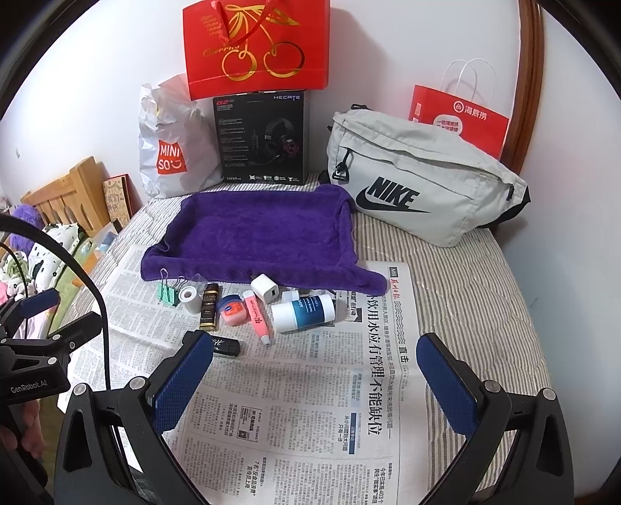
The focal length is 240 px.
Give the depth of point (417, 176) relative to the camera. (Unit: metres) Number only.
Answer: 0.371
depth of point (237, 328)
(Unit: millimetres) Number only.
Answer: 295
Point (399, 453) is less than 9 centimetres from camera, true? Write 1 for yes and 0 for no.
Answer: 0
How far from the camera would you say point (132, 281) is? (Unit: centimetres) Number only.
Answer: 33.7
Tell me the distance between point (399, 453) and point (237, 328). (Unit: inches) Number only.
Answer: 9.9
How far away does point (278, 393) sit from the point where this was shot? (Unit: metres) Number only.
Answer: 0.235
